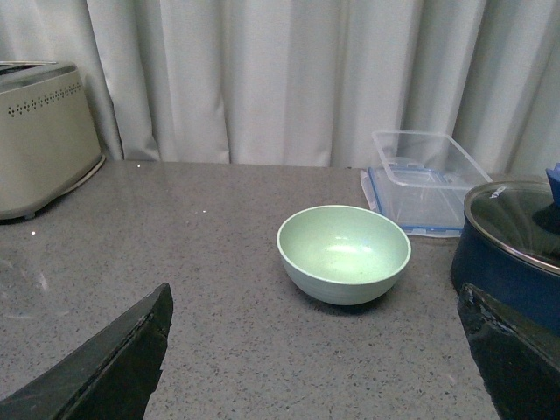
Which of the point at 412,90 and the green bowl seen at 343,254 is at the greater distance from the camera?

point at 412,90

Which of the point at 321,235 and the point at 325,84 is at the greater distance from the camera?

point at 325,84

Which of the point at 97,345 and the point at 424,405 is at the greater distance from the camera?

point at 424,405

the depth at the point at 479,38? Measure in m.

0.567

The point at 353,132 is how far from the camera? Measure in m.

0.647

